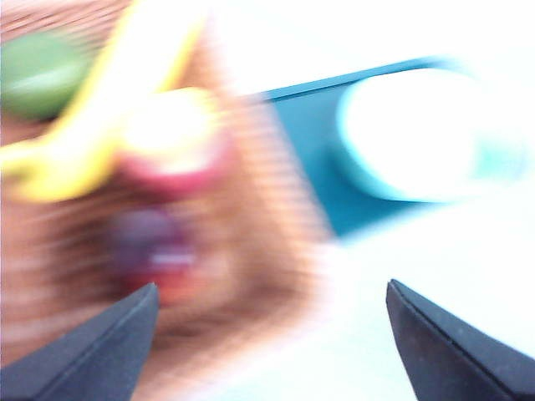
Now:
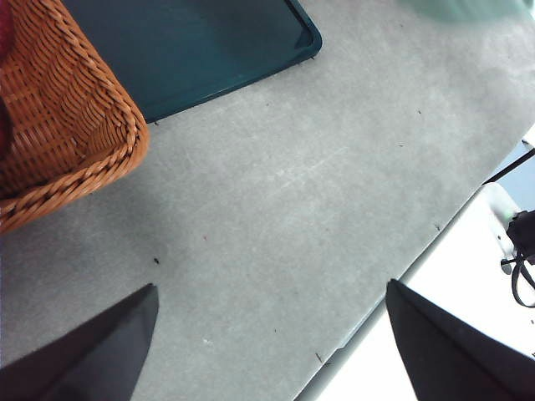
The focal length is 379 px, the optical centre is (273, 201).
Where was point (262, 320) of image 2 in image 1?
out of view
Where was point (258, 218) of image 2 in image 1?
hidden
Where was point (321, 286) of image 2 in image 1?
out of view
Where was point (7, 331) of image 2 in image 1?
out of view
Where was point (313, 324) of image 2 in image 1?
out of view
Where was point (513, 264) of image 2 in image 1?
out of view
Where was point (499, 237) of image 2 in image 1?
out of view
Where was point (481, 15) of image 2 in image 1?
out of view
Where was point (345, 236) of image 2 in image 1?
out of view
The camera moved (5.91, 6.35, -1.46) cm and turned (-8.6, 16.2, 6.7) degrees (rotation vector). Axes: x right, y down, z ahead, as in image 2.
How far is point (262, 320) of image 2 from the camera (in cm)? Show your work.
Same point in image 1: out of view, so can't triangulate
Estimated depth ≈ 31.6 cm
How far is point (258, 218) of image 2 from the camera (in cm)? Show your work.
Same point in image 1: hidden, so can't triangulate
Estimated depth ≈ 34.8 cm
